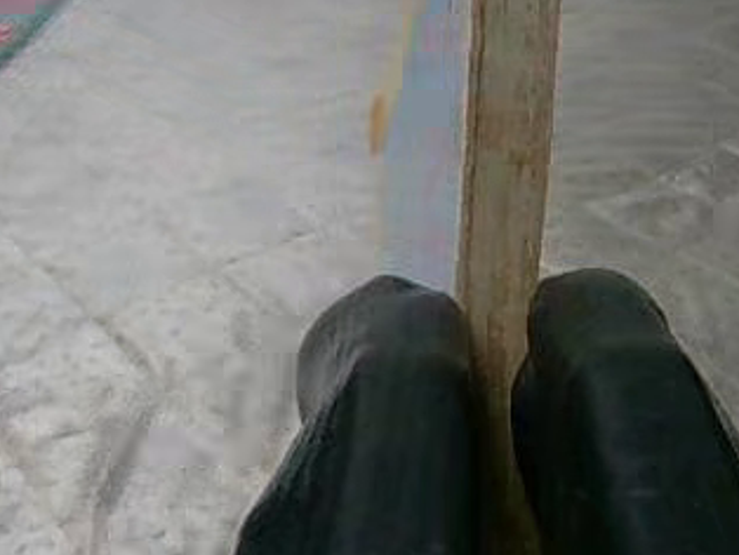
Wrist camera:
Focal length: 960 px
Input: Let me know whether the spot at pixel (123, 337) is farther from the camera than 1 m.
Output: no
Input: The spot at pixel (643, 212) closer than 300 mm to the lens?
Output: no
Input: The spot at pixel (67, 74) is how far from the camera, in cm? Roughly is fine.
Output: 98 cm
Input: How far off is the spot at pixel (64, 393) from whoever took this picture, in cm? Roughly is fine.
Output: 61 cm
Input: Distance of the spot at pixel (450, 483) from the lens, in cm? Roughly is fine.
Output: 6 cm
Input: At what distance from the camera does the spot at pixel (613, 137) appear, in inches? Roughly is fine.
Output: 34 in
